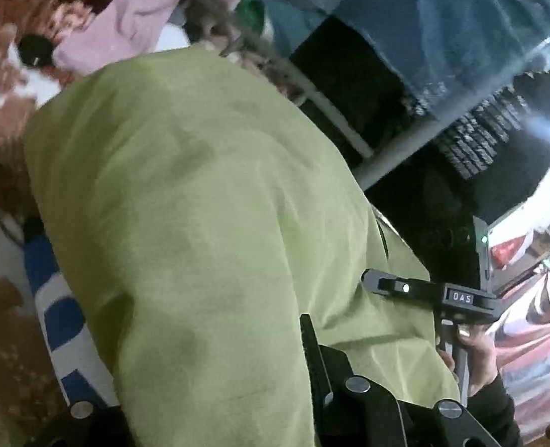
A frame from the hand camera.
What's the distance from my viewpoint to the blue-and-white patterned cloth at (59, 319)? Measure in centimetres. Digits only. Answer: 13.4
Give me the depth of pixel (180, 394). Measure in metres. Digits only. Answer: 0.061
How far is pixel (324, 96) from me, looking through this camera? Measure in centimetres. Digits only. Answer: 65.2
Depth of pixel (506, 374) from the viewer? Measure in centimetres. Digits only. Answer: 156.0
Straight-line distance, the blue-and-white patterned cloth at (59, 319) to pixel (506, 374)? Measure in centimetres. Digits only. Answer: 249.9
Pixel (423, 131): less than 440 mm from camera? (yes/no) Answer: no
